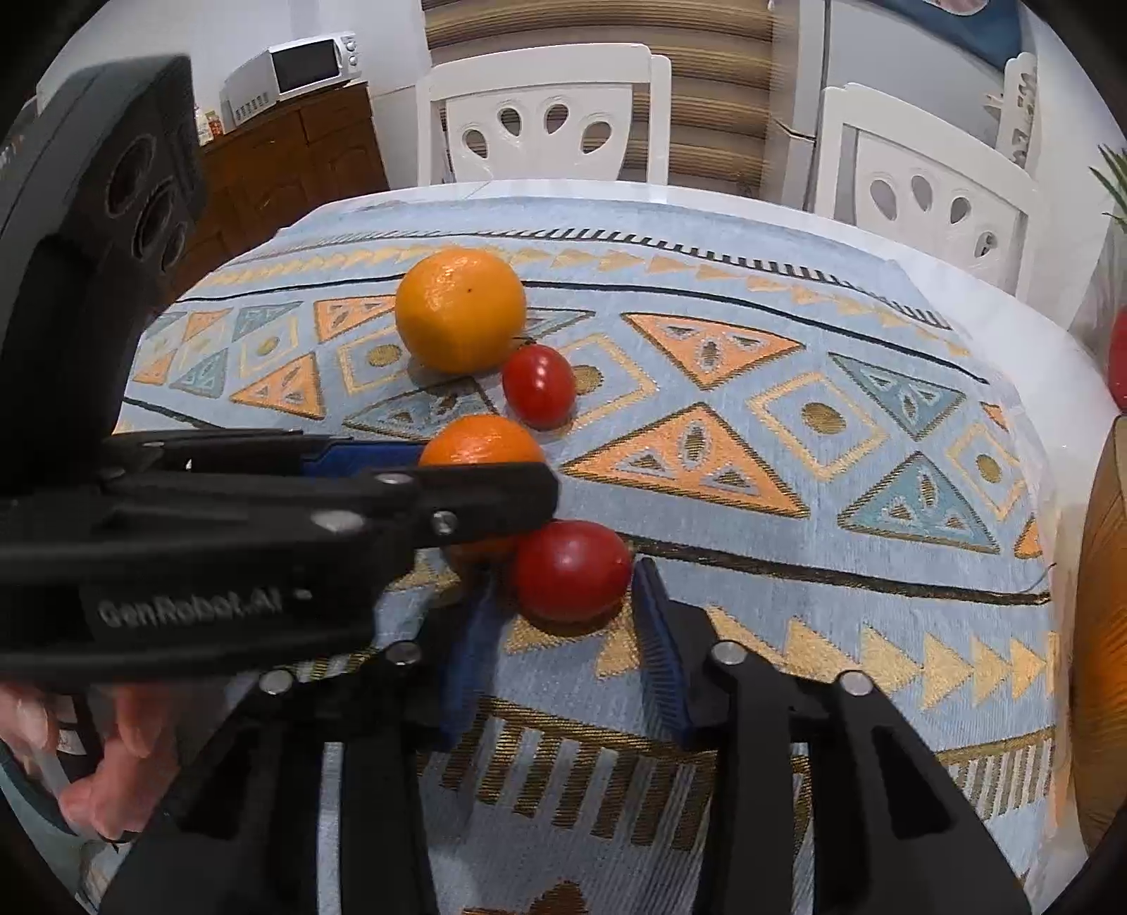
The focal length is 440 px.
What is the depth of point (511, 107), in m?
0.443
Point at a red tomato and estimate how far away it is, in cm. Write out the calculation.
Location: (569, 566)
Endpoints: (513, 571), (631, 571)
Span in pixels = 631 − 513 = 118 px
True span ≈ 3.1 cm
Distance from the camera = focal length × true span / span in pixels = 440 × 3.1 / 118 = 11.6 cm
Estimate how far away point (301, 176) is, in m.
1.027
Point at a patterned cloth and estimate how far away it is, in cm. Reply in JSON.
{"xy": [784, 427], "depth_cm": 15.1}
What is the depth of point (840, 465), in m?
0.139
